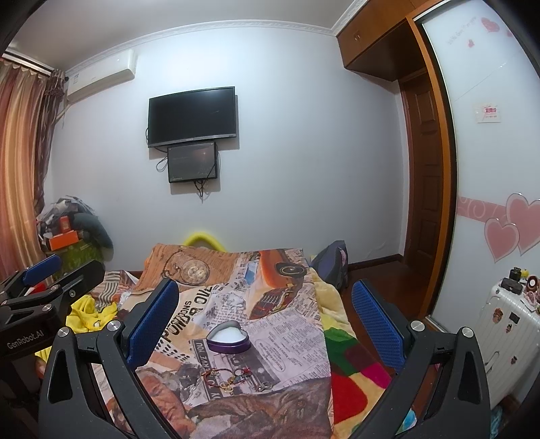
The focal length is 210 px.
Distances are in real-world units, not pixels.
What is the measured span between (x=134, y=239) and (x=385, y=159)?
2528 mm

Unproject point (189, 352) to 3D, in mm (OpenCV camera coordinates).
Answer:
(-173, 302, 398)

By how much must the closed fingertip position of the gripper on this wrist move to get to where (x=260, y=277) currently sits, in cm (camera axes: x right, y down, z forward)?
(-1.7, 20.3, 78.0)

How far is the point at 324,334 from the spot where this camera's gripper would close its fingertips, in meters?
0.433

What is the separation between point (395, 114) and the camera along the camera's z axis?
66.72 inches

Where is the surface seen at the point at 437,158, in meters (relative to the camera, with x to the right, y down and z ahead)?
(1.565, -0.578, 1.317)

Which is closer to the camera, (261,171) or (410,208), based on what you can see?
(261,171)

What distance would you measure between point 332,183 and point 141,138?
5.639 ft

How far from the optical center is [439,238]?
33.89 inches

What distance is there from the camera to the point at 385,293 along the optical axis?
59.79 inches

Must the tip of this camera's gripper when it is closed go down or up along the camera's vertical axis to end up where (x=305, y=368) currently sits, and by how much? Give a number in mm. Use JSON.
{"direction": "down", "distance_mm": 252}

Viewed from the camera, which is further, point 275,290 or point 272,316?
point 275,290

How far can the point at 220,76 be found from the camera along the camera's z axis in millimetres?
1436

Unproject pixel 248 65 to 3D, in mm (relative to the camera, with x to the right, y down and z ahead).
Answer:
(-133, -1385, 1441)

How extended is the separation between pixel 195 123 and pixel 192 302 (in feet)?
4.467

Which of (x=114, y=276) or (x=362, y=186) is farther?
(x=362, y=186)

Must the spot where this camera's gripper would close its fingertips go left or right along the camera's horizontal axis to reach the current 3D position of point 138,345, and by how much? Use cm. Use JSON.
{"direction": "left", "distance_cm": 5.2}

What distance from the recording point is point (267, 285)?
0.830 meters

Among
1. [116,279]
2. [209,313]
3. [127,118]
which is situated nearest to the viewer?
[209,313]

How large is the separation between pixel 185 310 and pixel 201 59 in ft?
6.322

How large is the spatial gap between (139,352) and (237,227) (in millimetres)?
1670

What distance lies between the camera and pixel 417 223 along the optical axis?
169.8cm

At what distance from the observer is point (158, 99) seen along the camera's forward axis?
4.399 feet

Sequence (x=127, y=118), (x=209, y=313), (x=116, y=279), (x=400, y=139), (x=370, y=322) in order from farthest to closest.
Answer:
(x=400, y=139) → (x=127, y=118) → (x=116, y=279) → (x=209, y=313) → (x=370, y=322)

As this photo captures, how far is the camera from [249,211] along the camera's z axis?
5.605 feet

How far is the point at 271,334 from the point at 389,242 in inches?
80.49

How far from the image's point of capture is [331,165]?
1.720 metres
